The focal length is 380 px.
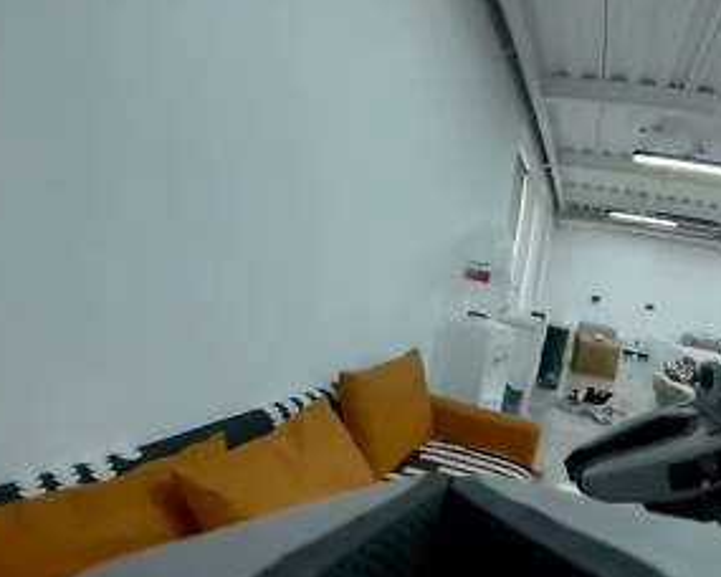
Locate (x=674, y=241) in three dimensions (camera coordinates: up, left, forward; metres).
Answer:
(0.759, -4.650, 4.488)

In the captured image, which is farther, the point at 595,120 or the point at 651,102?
the point at 595,120

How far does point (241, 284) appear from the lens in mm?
971

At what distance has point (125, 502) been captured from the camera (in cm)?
53.8

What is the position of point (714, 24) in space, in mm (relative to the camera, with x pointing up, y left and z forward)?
(1910, -2303, 1600)

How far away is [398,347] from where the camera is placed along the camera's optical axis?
5.585 ft

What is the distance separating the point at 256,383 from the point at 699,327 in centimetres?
615.5

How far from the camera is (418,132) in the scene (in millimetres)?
1630

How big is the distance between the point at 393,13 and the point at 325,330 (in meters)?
1.233

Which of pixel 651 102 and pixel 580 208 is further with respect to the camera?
pixel 580 208

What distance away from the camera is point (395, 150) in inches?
58.74

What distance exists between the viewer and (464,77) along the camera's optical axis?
6.523 feet

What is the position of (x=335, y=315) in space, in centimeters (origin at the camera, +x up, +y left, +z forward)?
(-9.0, 8.7, 131.2)

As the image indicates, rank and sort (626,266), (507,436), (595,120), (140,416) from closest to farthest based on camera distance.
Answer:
(140,416), (507,436), (595,120), (626,266)

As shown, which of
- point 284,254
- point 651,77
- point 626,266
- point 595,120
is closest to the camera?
point 284,254

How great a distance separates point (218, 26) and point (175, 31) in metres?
0.119

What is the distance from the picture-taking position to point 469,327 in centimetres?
209.0

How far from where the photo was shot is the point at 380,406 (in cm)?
135.7

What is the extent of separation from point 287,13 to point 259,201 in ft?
1.693

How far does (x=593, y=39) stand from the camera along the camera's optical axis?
236.6 centimetres

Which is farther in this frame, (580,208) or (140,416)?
(580,208)

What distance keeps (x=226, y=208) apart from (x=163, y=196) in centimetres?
16.6

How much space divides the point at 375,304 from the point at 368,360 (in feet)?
0.731
